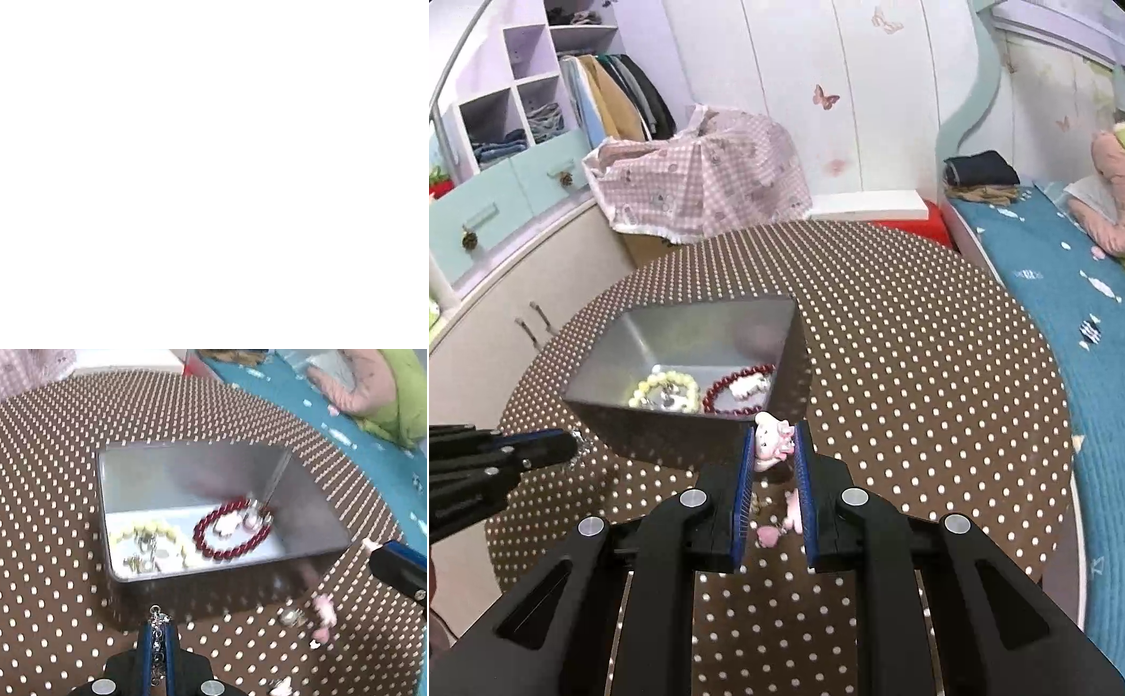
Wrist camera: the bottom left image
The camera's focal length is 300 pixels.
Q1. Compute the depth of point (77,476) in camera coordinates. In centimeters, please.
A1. about 24.1 cm

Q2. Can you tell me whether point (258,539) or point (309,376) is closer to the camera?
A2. point (258,539)

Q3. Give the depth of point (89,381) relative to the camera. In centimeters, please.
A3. about 36.8 cm

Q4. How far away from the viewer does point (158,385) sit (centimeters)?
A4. about 38.9 cm

